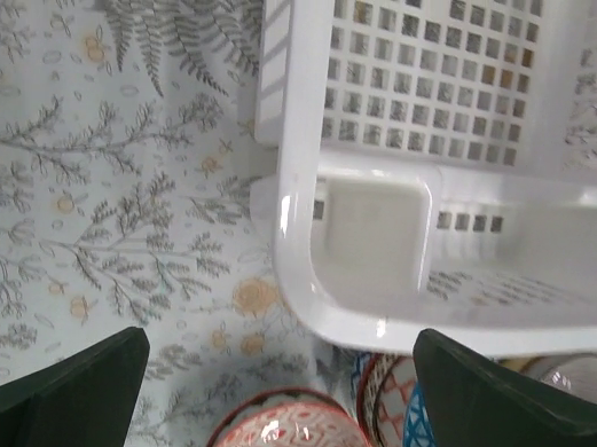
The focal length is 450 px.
**Compute the lateral displacement of the dish rack at column 462, row 191 from the center of the fingertips. (in mm) Roughly is fine. Leave out the unit. Positive means right.**
135

**The dish rack at column 462, row 191: how far in front of the fingers, along the direction the hand points? (in mm) Roughly is fine. Leave out the unit.**
189

